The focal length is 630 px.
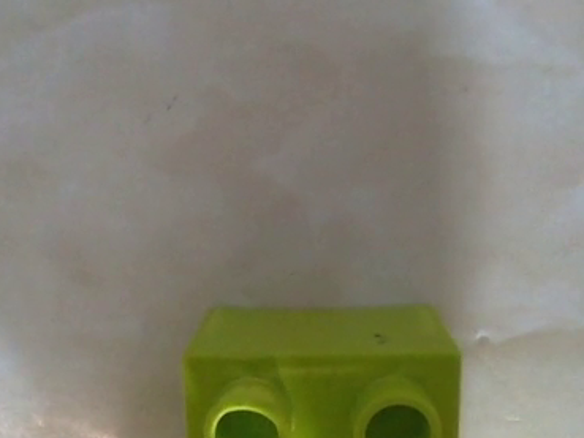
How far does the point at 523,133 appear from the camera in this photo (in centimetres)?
8.3

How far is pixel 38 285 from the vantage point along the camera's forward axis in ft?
0.29

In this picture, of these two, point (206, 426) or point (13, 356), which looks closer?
point (206, 426)

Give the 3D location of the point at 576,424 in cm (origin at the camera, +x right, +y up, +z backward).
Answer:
(4.2, -3.0, -8.8)

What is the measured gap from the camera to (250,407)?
0.223 ft

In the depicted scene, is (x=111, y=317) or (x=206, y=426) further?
(x=111, y=317)

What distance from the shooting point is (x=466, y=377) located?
88mm

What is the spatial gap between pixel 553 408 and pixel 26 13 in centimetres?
9.1

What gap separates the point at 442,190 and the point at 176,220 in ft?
0.12

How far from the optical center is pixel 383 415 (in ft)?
0.23

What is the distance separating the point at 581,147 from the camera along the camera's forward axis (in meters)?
0.08

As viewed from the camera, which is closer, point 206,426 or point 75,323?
point 206,426

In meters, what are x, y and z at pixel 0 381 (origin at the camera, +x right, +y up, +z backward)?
(-0.043, -0.024, -0.091)

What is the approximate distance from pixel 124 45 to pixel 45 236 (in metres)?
0.03

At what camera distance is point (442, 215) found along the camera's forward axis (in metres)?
0.08

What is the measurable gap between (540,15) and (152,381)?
73mm

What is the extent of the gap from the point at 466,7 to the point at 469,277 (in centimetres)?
3.5

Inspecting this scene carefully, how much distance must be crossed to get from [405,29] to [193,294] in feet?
0.15

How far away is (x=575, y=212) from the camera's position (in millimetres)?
84

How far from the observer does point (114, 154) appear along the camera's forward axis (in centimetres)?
8.5

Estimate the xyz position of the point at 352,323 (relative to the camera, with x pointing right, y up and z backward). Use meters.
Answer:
(0.008, -0.014, -0.080)
